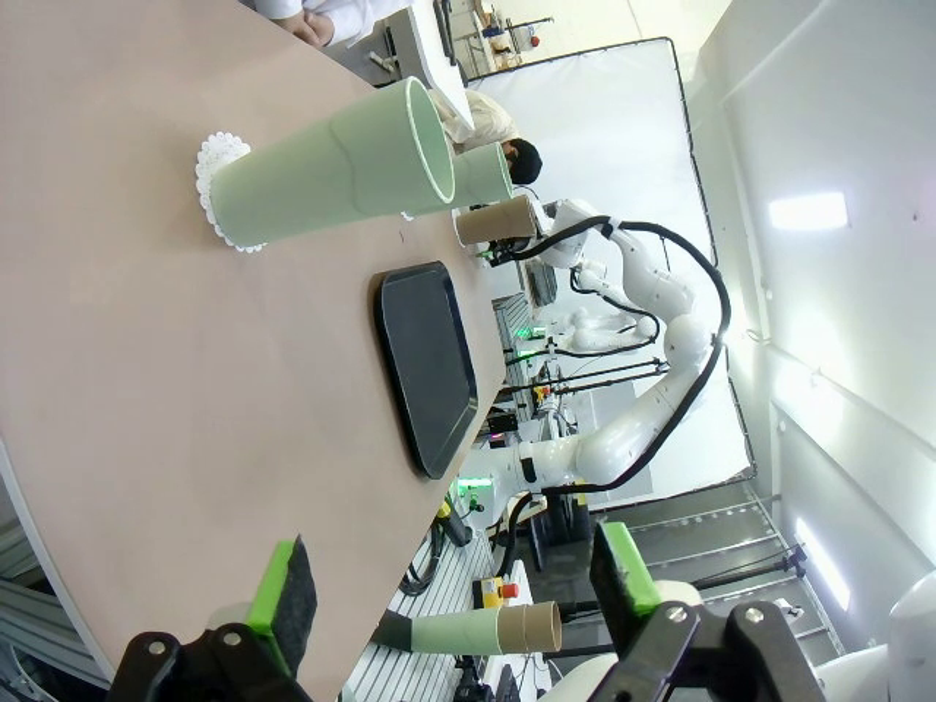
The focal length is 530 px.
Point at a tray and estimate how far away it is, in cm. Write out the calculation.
Position in the image: (427, 367)
Opposite edges: (404, 267), (451, 462)
Size in pixels = sqrt((451 - 404)**2 + (462 - 267)**2) = 201 px
Real size ~ 28.8 cm
Distance = focal length * real size / size in pixels = 530 * 28.8 / 201 = 75.9 cm
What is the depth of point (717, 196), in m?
3.747
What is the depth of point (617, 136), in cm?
326.5
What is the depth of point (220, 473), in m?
0.298
